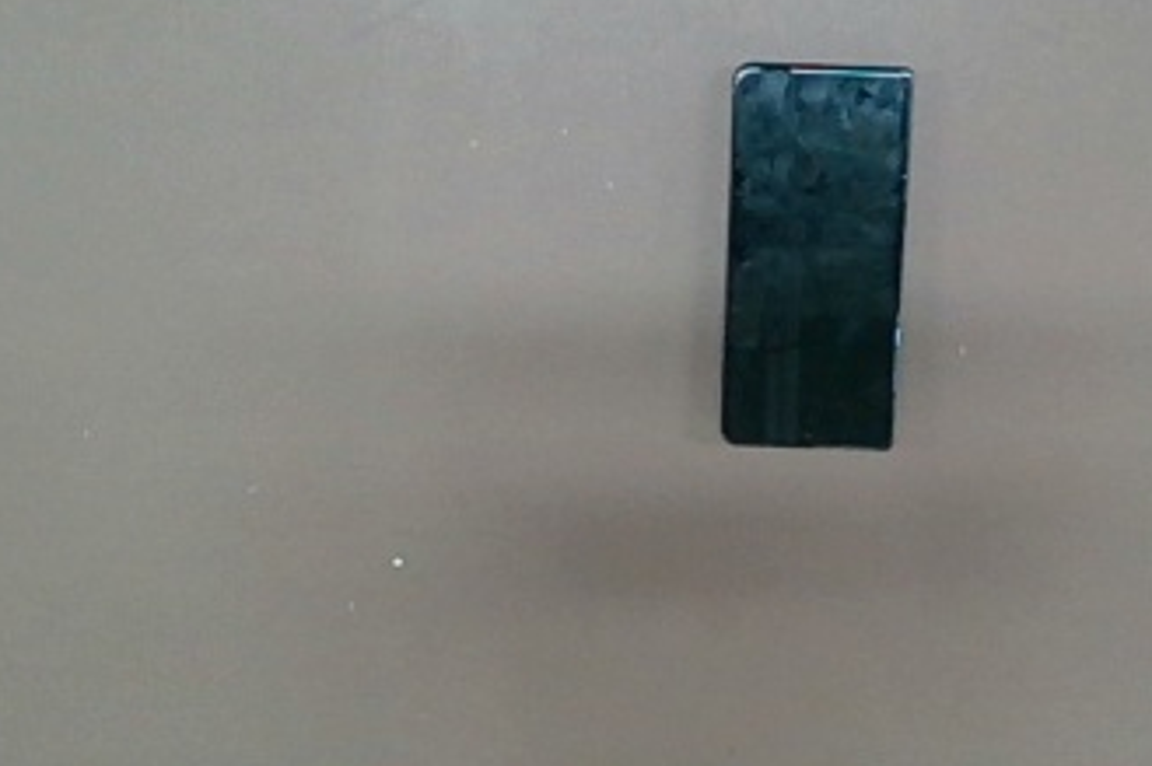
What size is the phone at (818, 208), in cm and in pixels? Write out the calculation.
True span ≈ 15.7 cm
Endpoints: (811, 444), (823, 66)
Apparent span = √((823 − 811)² + (444 − 66)²) = 378 px
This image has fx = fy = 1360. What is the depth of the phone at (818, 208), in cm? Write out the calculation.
Depth = focal length × true span / apparent span = 1360 × 15.7 / 378 = 56.5 cm
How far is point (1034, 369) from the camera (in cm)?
57.1
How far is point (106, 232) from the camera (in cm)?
56.0
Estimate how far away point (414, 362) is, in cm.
57.0
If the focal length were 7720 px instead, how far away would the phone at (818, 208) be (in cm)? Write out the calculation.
Depth = focal length × true span / apparent span = 7720 × 15.7 / 378 = 320.6 cm
